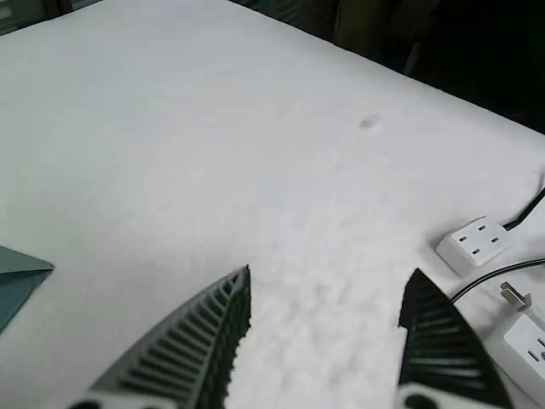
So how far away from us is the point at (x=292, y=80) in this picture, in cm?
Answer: 40.4
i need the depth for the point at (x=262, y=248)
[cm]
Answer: 26.6
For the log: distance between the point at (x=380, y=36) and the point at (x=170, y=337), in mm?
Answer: 891
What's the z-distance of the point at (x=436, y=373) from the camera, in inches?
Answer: 3.3
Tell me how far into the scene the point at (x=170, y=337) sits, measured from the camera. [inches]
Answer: 3.7
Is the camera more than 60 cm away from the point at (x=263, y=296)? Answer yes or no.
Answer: no
